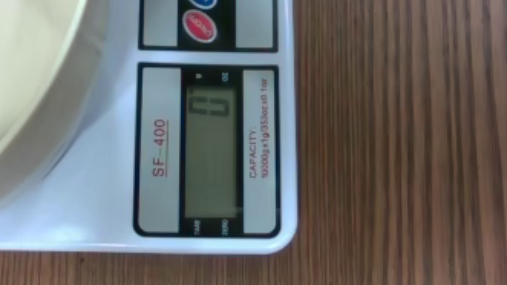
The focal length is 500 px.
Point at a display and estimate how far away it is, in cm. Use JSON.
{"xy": [212, 101], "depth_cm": 19.6}
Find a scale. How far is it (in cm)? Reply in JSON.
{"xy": [170, 181], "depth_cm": 19.1}
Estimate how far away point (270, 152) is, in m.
0.19
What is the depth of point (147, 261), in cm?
20.7
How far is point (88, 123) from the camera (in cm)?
19.5
